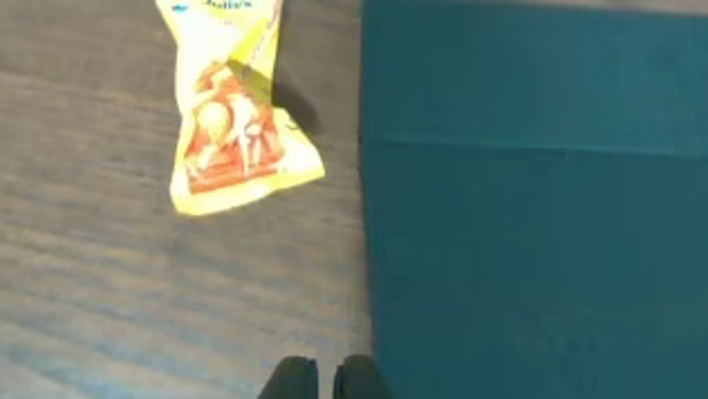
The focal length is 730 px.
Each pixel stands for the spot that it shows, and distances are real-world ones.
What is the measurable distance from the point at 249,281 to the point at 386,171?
84mm

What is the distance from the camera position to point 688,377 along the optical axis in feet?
1.193

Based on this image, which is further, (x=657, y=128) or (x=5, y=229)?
(x=657, y=128)

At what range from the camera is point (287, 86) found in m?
0.356

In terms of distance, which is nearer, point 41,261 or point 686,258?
point 41,261

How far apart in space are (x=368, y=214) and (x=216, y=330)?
0.292ft

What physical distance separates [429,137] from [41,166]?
18.6 cm

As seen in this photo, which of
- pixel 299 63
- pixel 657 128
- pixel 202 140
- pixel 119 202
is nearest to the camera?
pixel 202 140

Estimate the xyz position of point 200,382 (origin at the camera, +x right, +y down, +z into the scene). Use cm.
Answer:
(-6.9, 8.1, 33.0)

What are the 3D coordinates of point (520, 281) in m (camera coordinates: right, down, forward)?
(0.080, 0.039, 0.359)

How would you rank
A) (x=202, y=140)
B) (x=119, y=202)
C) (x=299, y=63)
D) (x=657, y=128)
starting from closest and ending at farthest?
1. (x=202, y=140)
2. (x=119, y=202)
3. (x=299, y=63)
4. (x=657, y=128)

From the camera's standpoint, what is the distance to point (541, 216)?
36.5 cm

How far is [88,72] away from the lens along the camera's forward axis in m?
0.341

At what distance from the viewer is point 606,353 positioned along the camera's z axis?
359mm

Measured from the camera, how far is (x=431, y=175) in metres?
0.359

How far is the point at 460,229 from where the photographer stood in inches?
14.08

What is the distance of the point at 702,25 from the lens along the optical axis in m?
0.396

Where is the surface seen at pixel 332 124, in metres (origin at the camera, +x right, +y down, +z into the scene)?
(-0.011, -0.037, 0.356)

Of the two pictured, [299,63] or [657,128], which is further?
[657,128]

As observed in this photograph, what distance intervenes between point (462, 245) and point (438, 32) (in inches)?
4.29

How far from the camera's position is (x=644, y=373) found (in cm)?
36.1

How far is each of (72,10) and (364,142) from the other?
15.7 centimetres

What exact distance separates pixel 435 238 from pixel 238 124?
11.2 cm
